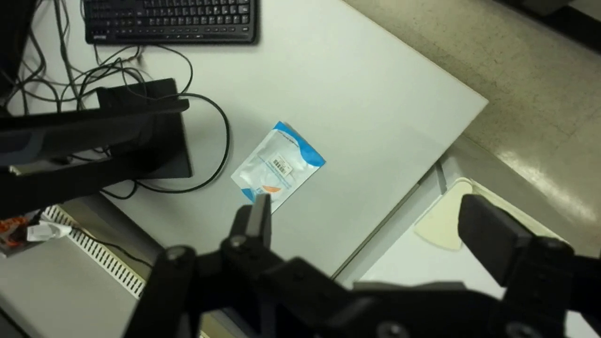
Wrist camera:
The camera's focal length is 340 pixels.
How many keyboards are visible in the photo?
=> One
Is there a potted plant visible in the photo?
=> No
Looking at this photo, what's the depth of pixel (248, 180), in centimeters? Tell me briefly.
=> It's 80.0 centimetres away.
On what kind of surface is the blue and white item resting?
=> A pale desktop
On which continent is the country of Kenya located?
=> Africa
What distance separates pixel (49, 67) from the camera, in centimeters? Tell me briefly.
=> Its depth is about 91.6 centimetres.
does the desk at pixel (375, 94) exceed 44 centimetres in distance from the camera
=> Yes.
